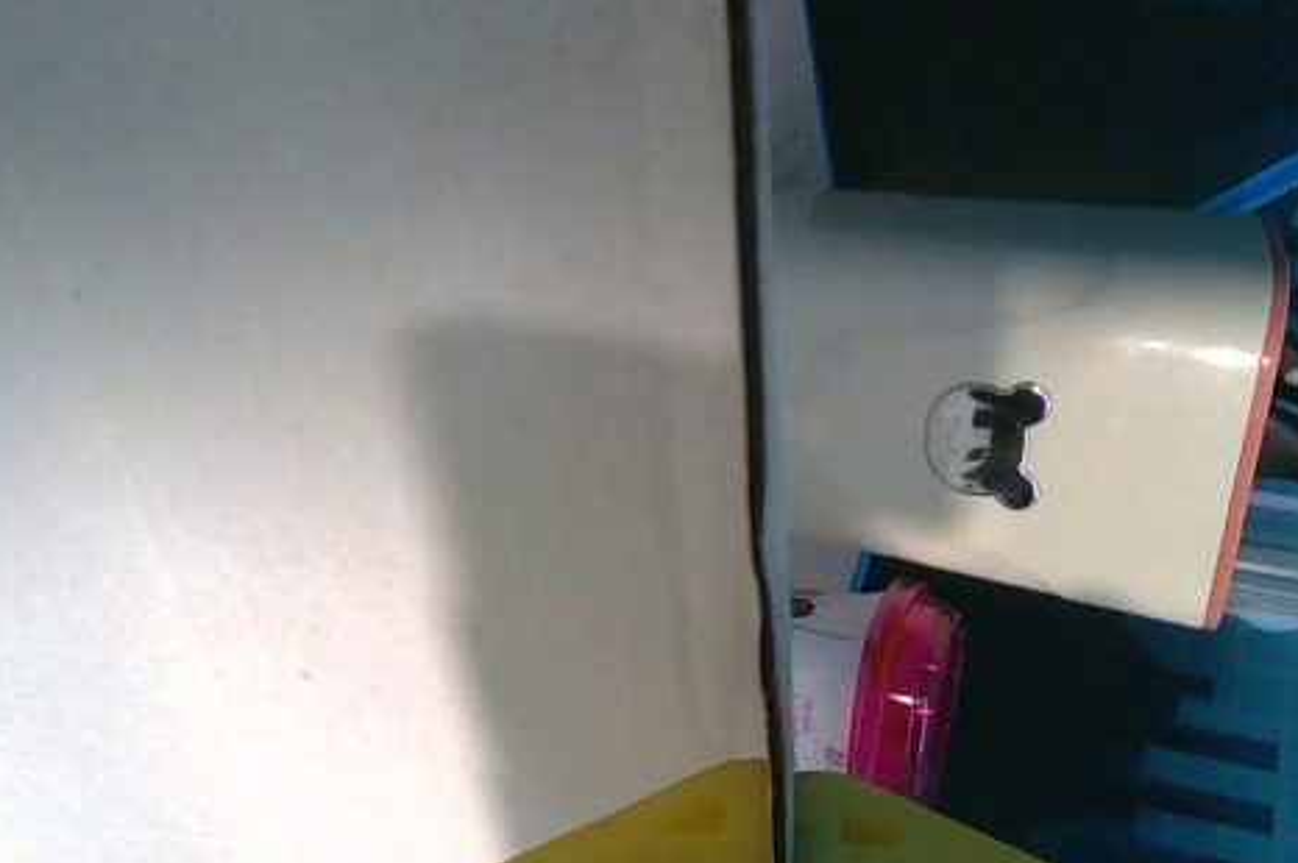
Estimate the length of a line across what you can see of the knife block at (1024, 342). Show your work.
Actual size ≈ 13.5 cm
Edges: (1002, 581), (1037, 204)
Apparent size = √((1037 − 1002)² + (581 − 204)²) = 379 px
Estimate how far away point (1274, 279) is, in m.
0.33
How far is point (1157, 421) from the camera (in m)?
0.34
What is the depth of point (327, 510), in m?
0.10
